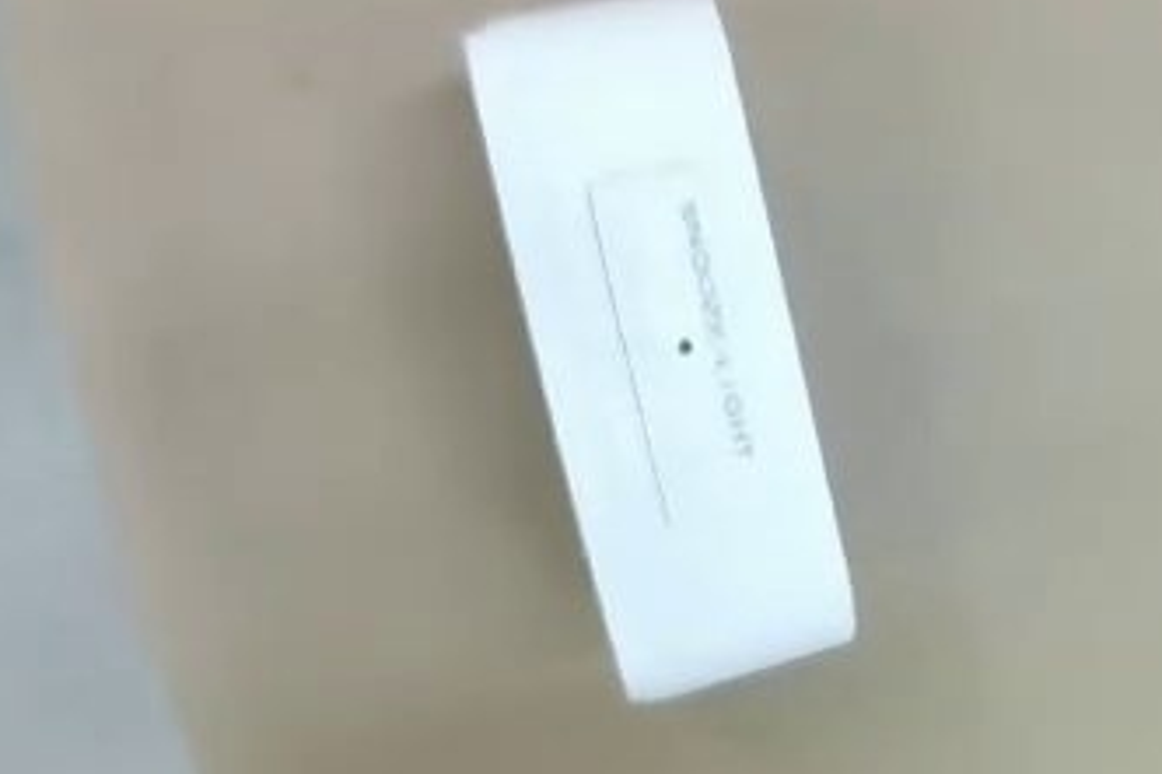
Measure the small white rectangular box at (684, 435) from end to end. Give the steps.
Physical span ≈ 13.2 cm
Endpoints: (584, 3), (741, 678)
Span in the image = √((741 - 584)² + (678 - 3)²) = 693 px
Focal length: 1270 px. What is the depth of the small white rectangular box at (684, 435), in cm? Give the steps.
Distance = focal length × physical span / span in the image = 1270 × 13.2 / 693 = 24.2 cm
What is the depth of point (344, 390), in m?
0.295
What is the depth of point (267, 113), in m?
0.280
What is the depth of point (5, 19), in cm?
26.7
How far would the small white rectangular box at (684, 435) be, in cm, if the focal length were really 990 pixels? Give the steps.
Distance = focal length × physical span / span in the image = 990 × 13.2 / 693 = 18.9 cm
